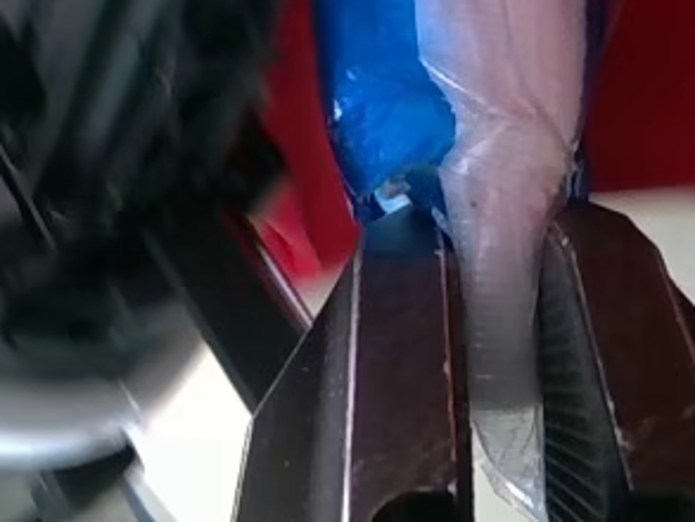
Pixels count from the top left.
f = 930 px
Estimate the true distance between the spot at [511, 240] and the spot at [67, 138]. (Unit: centimeters)
About 5.9 cm
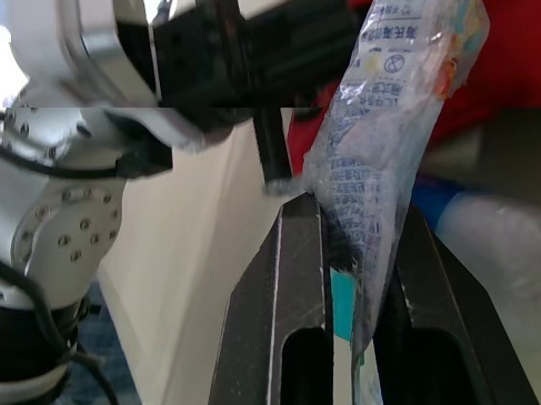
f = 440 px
Estimate the true distance between the spot at [142, 139] and the spot at [340, 186]. (Unit: centimeters)
About 14.0 cm
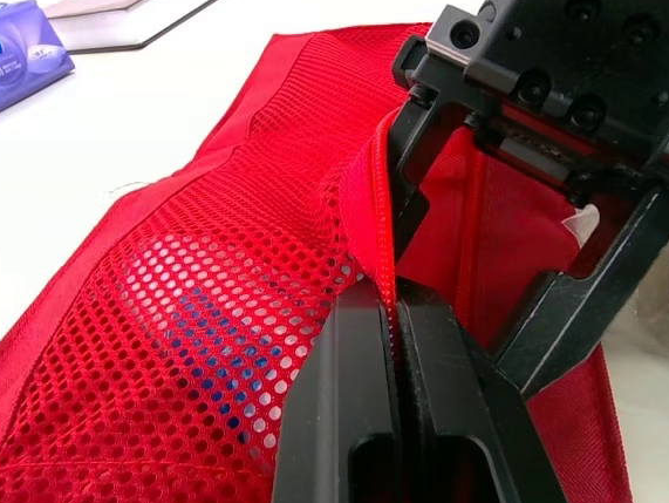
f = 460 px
Estimate the true distance between the spot at [178, 107] and the spot at [463, 110]. (Unit: centimeters)
About 25.4 cm
